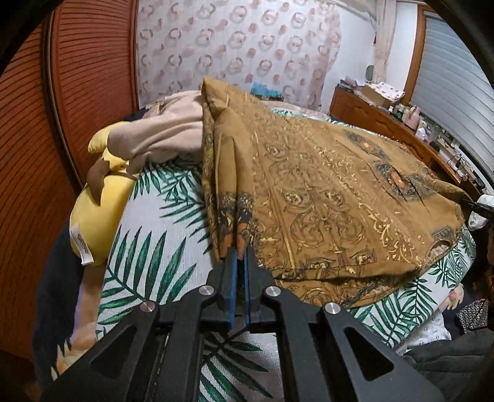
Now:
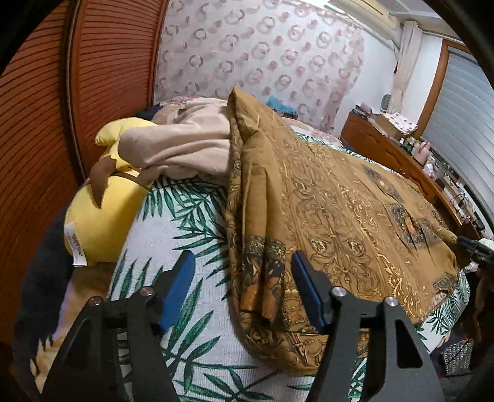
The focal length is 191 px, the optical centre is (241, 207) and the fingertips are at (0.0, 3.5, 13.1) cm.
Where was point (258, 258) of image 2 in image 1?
[231, 210]
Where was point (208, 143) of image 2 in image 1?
[183, 126]
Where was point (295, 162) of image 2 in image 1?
[267, 131]
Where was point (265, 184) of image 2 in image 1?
[233, 149]
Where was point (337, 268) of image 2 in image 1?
[315, 216]
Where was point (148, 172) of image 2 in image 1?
[136, 161]
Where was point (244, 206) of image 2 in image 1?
[216, 171]
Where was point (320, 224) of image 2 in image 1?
[295, 180]
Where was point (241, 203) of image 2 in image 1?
[214, 169]
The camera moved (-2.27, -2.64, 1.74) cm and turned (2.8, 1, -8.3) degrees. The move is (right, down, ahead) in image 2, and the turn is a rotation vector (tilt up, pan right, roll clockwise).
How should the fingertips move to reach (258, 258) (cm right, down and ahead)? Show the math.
Same point in image 1: (231, 210)
Lens distortion: small
Without the rotation = (231, 210) rotated by (-2.8, -1, 8.3) degrees = (227, 218)
Parallax in y = 218 - 258 = -40 px
Pixels from centre = 218 - 207 = 11 px
Depth = (focal length × move down - pixels from centre × move ahead) / parallax = (191 × (-2.64) - 11 × 1.74) / (-40) = (-504.24 - 19.14) / (-40) = -523.38 / (-40) = 13.1 cm
Right of the camera = (x - centre x) × depth / focal length = (258 - 241) × 13.1 / 191 = 1.2 cm
Down from the camera = (y - centre y) × depth / focal length = (258 - 207) × 13.1 / 191 = 3.5 cm
From the fingertips = (right, down, depth) - fingertips = (1.2, 3.5, 13.1) - (0.0, 3.5, 13.1) = (1.2, 0.0, 0.0) cm
If I closed now, would that point be between the fingertips? yes
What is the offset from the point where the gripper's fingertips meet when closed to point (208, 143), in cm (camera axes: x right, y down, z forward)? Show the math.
Same point in image 1: (183, 126)
Lens distortion: too large to triangulate
Depth by eye ≈ 18.1 cm
Right of the camera ≈ -3.3 cm
Down from the camera ≈ -6.5 cm
From the fingertips = (right, down, depth) - fingertips = (-3.3, -6.5, 18.1) - (0.0, 3.5, 13.1) = (-3.3, -10.0, 5.0) cm
If I closed now, would that point be between the fingertips? no
